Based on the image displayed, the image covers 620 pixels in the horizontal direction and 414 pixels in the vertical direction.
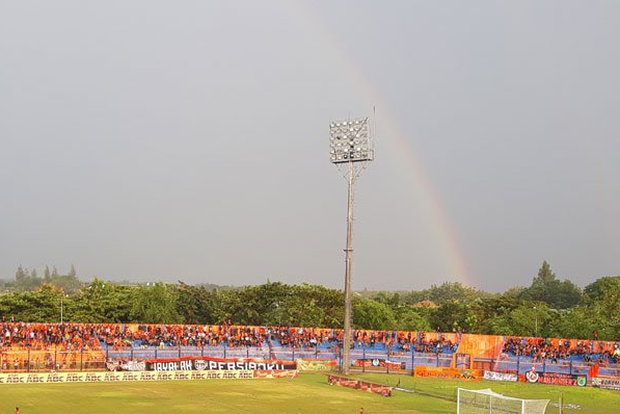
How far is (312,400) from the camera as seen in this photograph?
60174mm

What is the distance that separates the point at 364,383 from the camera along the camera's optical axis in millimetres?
69207

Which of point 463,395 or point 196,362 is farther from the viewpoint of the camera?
point 196,362

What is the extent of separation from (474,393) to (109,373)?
1340 inches

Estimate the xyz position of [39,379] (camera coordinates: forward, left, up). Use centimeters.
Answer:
(6618, 2474, -1577)

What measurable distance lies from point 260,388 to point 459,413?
20395 millimetres

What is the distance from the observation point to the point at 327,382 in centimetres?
7475

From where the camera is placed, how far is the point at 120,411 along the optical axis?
5003 centimetres

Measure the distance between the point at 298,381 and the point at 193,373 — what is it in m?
10.7

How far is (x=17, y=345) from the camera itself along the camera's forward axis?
237 ft

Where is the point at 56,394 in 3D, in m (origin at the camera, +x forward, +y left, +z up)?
(57.78, 20.25, -15.00)

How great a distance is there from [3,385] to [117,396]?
41.7ft

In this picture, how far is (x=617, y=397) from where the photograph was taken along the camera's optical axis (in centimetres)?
7005

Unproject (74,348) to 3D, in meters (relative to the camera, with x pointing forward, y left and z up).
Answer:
(73.20, 23.75, -14.30)

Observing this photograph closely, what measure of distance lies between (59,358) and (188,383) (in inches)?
508

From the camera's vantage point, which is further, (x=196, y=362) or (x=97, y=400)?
(x=196, y=362)

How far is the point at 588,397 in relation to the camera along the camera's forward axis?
69.1 metres

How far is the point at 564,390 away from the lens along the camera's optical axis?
2920 inches

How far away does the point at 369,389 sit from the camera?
67.8 m

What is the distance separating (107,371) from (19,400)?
58.5ft
